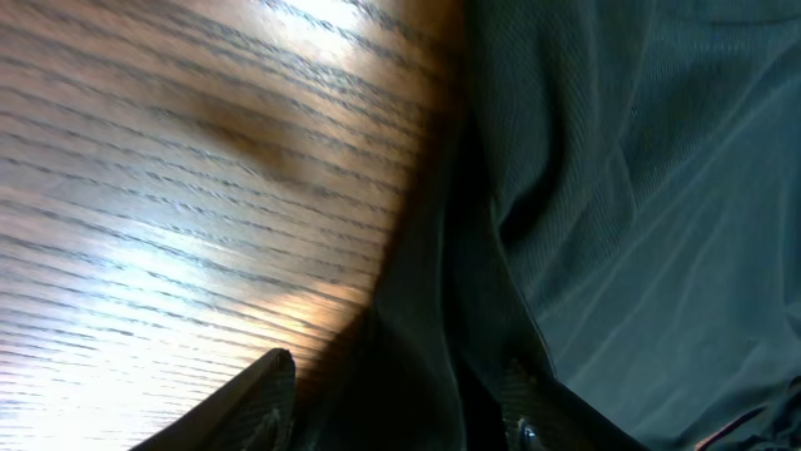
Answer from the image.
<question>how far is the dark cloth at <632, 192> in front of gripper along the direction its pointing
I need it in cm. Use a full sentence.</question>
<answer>The fingertips would draw level with the dark cloth at <632, 192> after a forward move of 7.4 centimeters.</answer>
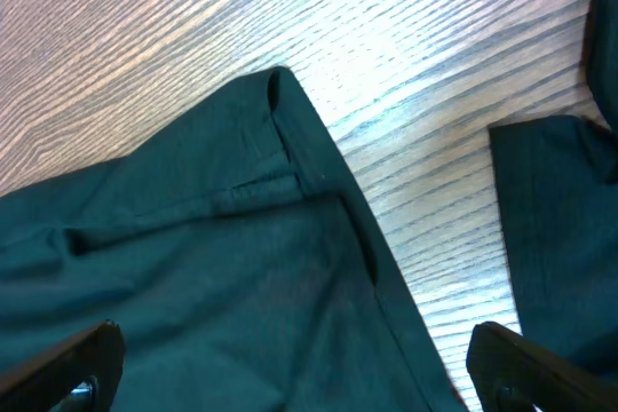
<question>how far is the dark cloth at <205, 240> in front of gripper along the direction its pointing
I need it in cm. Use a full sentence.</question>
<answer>The fingertips would draw level with the dark cloth at <205, 240> after a forward move of 15.4 centimeters.</answer>
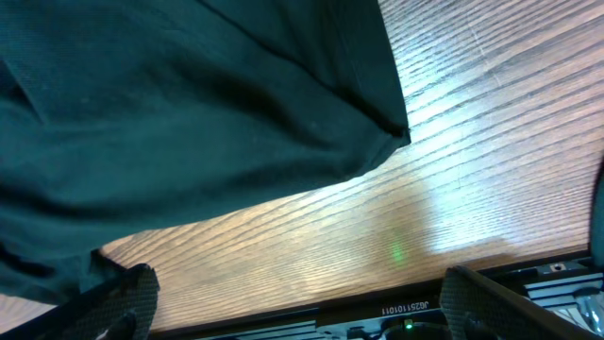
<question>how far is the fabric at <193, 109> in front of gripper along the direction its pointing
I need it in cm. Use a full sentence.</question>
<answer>The fingertips would draw level with the fabric at <193, 109> after a forward move of 8.9 centimeters.</answer>
